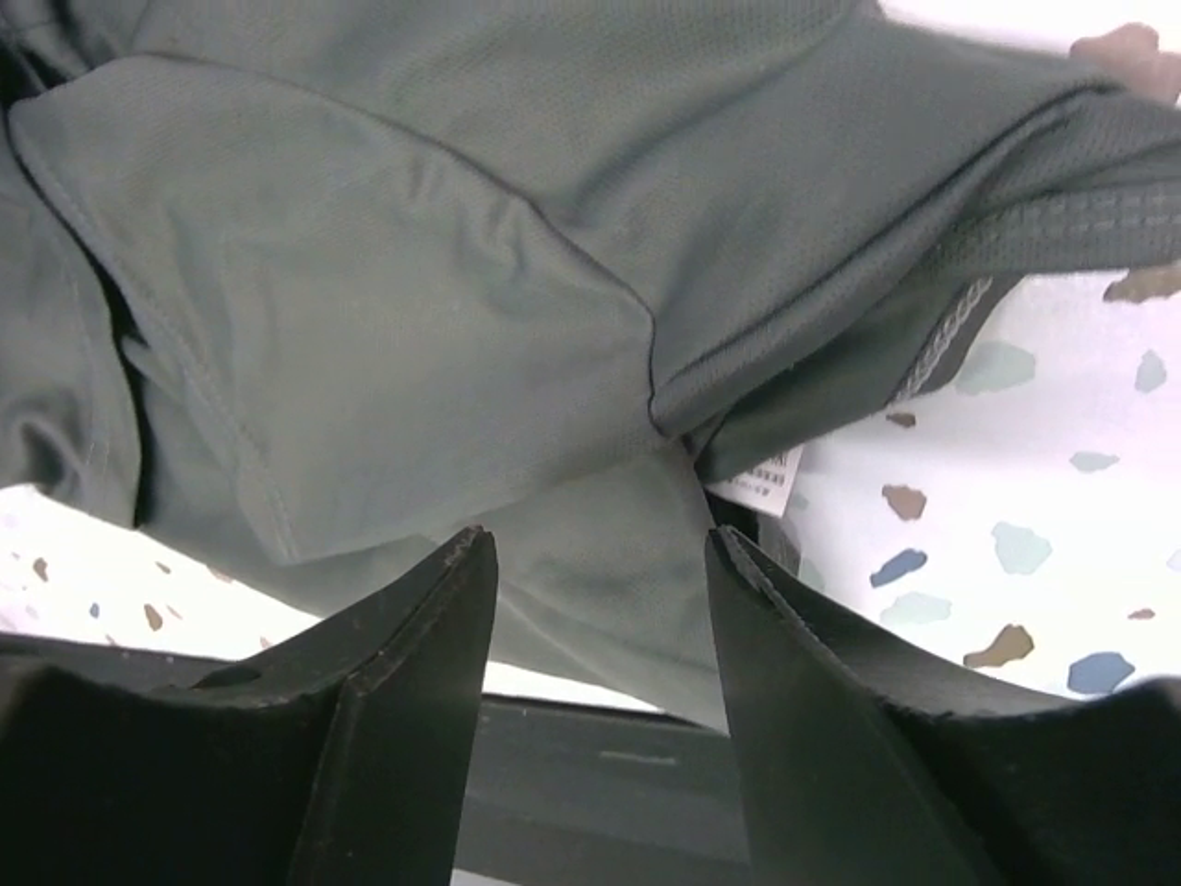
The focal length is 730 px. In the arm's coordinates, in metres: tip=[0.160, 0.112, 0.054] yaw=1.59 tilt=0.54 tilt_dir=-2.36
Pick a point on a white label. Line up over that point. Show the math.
White label: pixel (761, 488)
Spot straight below the gripper: (649, 471)
Gap right in the picture ~ 0.025 m
Gap up in the picture ~ -0.003 m
Picture right, in the arm's axes = (cos(yaw), sin(yaw)) = (cos(1.59), sin(1.59)) = (-0.019, 1.000)
Picture up, in the arm's axes = (-sin(yaw), cos(yaw)) = (-1.000, -0.019)
Move = gap right * picture right + gap up * picture up = 0.025 * (-0.019, 1.000) + (-0.003) * (-1.000, -0.019) = (0.003, 0.025) m
Target = tip + move = (0.160, 0.112) + (0.003, 0.025) = (0.163, 0.137) m
Length of the move = sqrt(0.003**2 + 0.025**2) = 0.025 m
Lined up to begin with (within 0.02 m)? 0.025 >= 0.02, so no
